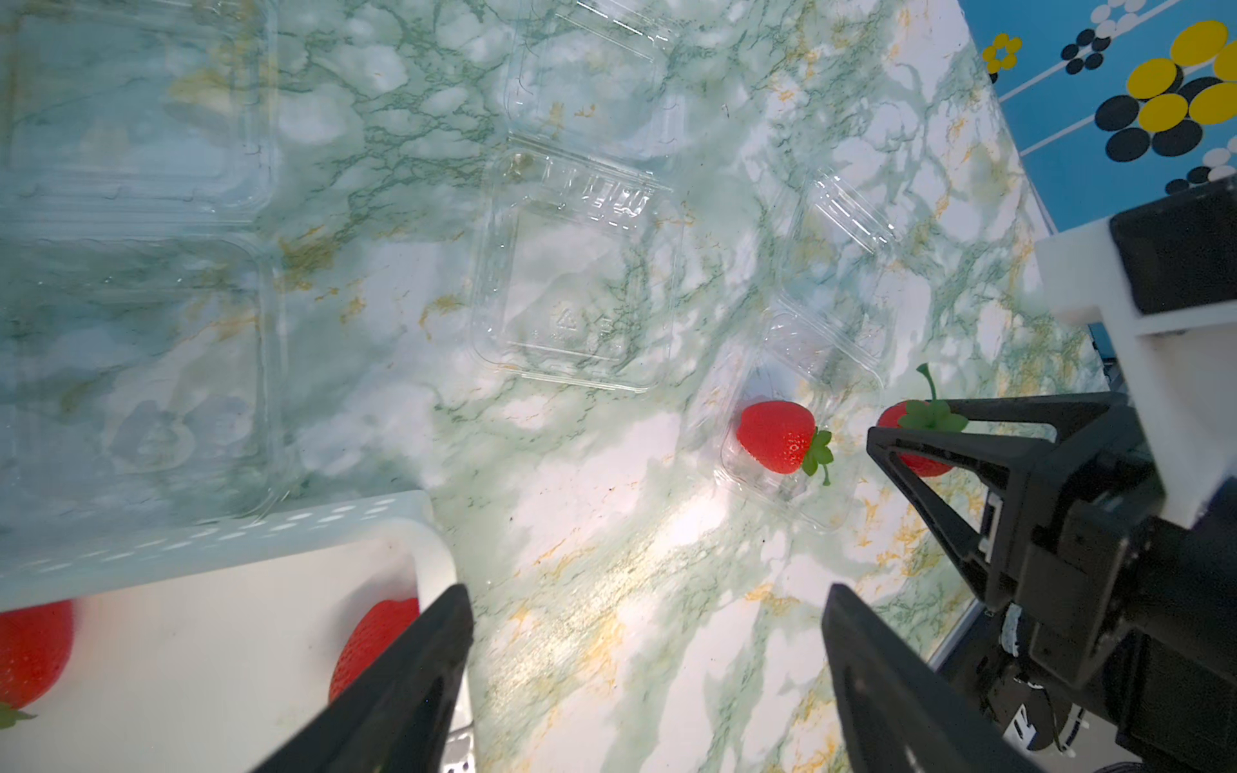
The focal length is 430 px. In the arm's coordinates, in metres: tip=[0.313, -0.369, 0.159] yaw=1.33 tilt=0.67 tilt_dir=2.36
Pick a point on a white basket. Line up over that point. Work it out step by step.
White basket: at (268, 528)
Spot straight below the gripper: (536, 493)
Gap right in the image ≈ -0.114 m
Gap up in the image ≈ -0.006 m
Image right, in the arm's axes = (cos(yaw), sin(yaw)) = (cos(1.33), sin(1.33)) = (0.238, 0.971)
Image up, in the arm's axes = (-sin(yaw), cos(yaw)) = (-0.971, 0.238)
Move = gap right × image right + gap up × image up = -0.114 × (0.238, 0.971) + (-0.006) × (-0.971, 0.238) = (-0.021, -0.112) m
Target = tip + move = (0.313, -0.369) + (-0.021, -0.112) = (0.292, -0.481) m
Length of the move = √((-0.021)² + (-0.112)²) = 0.114 m
Lined up before moving (within 0.02 m)? 0.114 ≥ 0.02, so no
